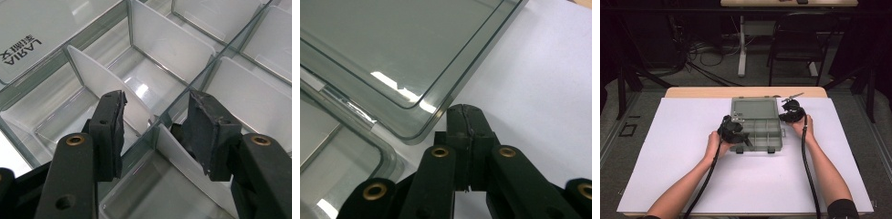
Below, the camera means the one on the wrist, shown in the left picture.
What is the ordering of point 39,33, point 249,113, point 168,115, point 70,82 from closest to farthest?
point 168,115 < point 249,113 < point 70,82 < point 39,33

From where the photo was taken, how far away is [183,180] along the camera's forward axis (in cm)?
11.9

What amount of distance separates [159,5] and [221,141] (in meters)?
0.148

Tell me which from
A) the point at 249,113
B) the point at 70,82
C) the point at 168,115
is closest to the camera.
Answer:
the point at 168,115

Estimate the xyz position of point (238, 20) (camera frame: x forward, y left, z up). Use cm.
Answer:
(13.9, -6.2, 5.9)

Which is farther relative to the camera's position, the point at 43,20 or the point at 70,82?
the point at 43,20

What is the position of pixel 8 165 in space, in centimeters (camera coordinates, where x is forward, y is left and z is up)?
(12.3, 8.4, -3.4)

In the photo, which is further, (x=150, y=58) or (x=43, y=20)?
(x=43, y=20)

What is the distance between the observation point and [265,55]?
5.66 inches

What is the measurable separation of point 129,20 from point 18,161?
112mm

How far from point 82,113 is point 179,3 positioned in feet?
0.368

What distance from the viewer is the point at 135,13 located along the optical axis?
12.8 centimetres

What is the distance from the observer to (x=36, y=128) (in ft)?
0.432

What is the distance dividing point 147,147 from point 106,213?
0.138 ft

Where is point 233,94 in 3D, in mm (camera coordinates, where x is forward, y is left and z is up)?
(119, -50, 9)

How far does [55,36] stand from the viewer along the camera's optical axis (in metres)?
0.165

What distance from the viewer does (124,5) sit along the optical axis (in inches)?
4.81

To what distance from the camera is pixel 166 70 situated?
150 mm

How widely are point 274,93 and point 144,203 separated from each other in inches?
3.41

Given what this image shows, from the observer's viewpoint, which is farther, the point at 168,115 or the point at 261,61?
the point at 261,61

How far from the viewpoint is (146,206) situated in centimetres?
11.4

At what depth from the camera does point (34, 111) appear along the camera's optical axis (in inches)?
5.37

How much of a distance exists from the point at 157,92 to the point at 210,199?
7.3cm
